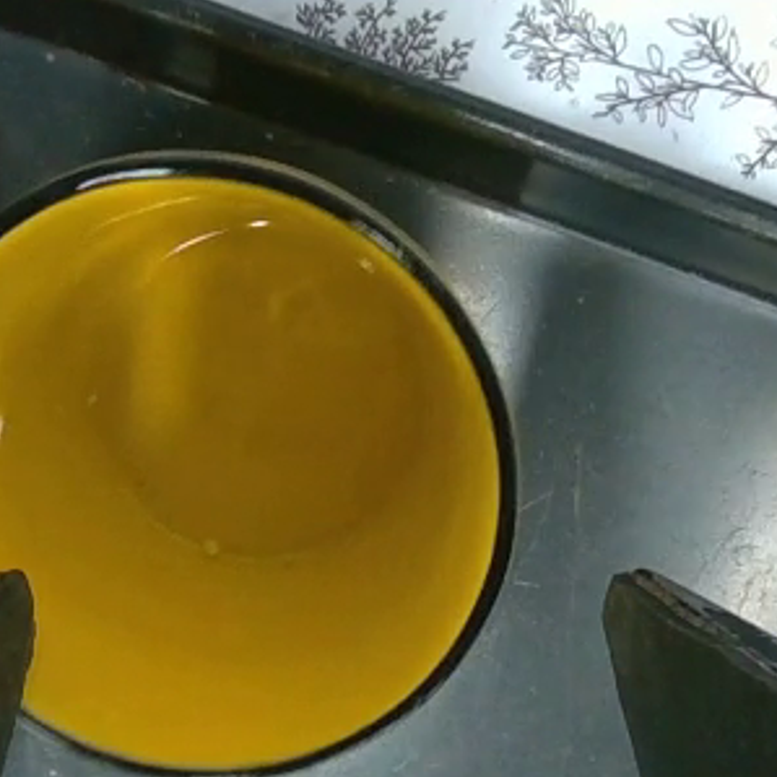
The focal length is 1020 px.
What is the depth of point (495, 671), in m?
0.234
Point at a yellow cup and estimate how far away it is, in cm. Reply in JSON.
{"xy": [198, 461], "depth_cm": 21.2}
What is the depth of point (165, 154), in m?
0.145
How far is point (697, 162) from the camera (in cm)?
20.7
